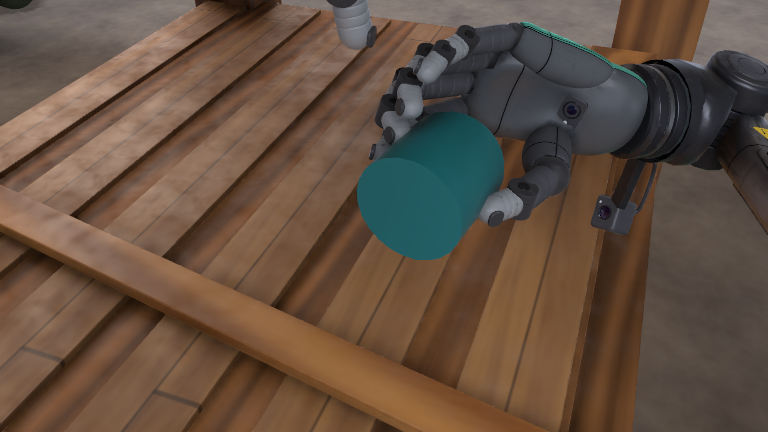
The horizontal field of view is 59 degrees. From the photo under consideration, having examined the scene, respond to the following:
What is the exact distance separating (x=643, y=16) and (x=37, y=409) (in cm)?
93.7

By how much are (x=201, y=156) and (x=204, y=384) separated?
360 millimetres

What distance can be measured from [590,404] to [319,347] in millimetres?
234

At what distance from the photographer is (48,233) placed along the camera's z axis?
0.698 meters

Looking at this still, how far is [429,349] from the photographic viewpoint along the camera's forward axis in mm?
600

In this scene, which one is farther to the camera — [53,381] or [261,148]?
[261,148]

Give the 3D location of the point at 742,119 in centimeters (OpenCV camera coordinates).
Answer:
(22.7, -6.1, 43.2)

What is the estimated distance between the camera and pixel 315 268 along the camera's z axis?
68.6 centimetres

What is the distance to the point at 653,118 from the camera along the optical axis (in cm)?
40.9

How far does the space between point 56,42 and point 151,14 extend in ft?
1.620

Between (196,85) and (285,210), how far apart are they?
1.142 feet

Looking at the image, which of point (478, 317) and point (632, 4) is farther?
point (632, 4)

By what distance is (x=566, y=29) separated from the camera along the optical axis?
3.287 m

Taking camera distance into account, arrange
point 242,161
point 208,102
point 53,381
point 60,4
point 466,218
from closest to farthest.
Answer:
point 466,218, point 53,381, point 242,161, point 208,102, point 60,4

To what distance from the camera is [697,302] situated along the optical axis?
5.894ft

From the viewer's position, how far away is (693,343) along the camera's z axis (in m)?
1.682

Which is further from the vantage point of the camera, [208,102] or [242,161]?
[208,102]

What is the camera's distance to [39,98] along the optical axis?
272.8 centimetres

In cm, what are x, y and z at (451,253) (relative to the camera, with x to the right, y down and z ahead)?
(6.9, 3.8, 69.7)

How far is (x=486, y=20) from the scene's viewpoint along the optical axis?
11.093 feet

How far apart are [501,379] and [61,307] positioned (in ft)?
1.326

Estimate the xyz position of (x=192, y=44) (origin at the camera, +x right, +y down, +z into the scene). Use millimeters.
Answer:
(-314, -282, 1122)

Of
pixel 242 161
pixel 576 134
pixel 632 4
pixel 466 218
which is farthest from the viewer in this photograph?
pixel 632 4
